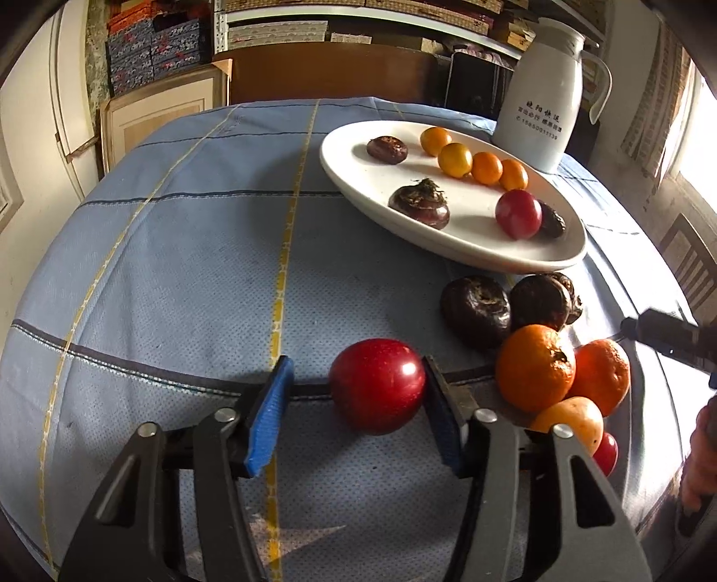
[request] If pixels are streamed from the bottom row upward, does the red fruit @ 377,378 arrive before the white jug?
[reply] Yes
[request] Which way should the camera turn, left or right, for the dark chestnut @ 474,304 to still be visible after whatever is at the centre of the current view has left the frame?
[reply] Right
[request] From the viewpoint of someone looking back toward the camera, is the white jug right of the red fruit @ 377,378?
[reply] No
[request] If you rotated this photo by 180 degrees, would the white jug be the higher of the two, compared with the dark chestnut?
[reply] No
[request] In a re-render with exponential distance fog, which would show weaker contrast, the dark chestnut or the red fruit @ 377,378?
[reply] The dark chestnut
[request] Seen from the reverse side of a transparent slide of this photo, which side of the white jug is the red fruit @ 377,378 on: right or left?
[reply] Right
